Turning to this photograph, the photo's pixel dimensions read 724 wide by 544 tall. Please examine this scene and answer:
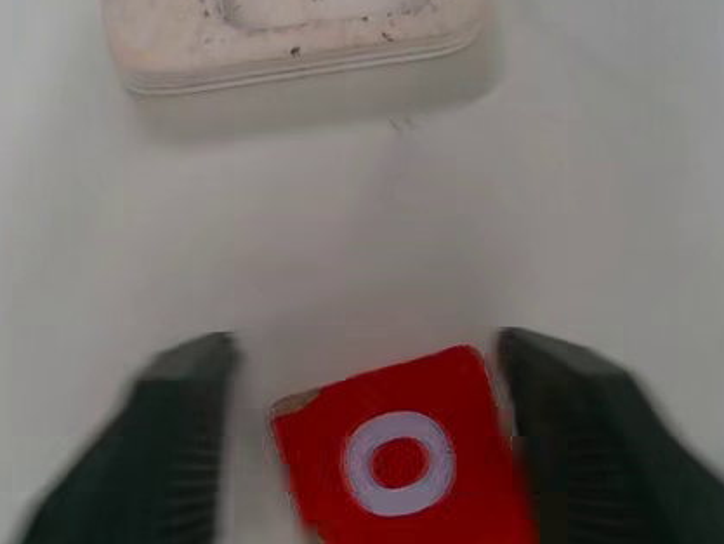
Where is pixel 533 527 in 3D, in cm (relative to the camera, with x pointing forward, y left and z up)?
(9.1, -2.3, -3.4)

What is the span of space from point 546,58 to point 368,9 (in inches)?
1.25

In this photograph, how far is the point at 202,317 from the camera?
10.5 cm

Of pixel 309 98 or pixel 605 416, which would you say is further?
pixel 309 98

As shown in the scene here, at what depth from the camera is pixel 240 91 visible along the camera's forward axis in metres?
0.11

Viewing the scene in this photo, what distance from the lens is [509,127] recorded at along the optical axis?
0.377 ft

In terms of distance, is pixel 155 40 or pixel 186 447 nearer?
pixel 186 447

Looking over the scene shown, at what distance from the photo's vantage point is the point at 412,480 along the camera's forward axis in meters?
0.09

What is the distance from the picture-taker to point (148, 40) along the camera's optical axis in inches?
3.89

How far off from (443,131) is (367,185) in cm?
1.6

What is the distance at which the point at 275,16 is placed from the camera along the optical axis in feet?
0.35

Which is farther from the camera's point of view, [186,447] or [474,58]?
[474,58]

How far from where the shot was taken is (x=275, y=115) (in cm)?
11.1

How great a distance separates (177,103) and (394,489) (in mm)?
68

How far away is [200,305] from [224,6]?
4.5cm

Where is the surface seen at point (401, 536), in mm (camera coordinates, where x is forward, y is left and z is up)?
(90, -5, -35)

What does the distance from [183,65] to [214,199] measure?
0.02 m

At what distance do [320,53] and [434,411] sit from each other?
5.5 cm

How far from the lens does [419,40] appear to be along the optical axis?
0.11 metres

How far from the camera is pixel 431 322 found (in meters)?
0.11

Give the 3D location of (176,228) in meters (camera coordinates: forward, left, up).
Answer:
(0.107, 0.029, 0.007)
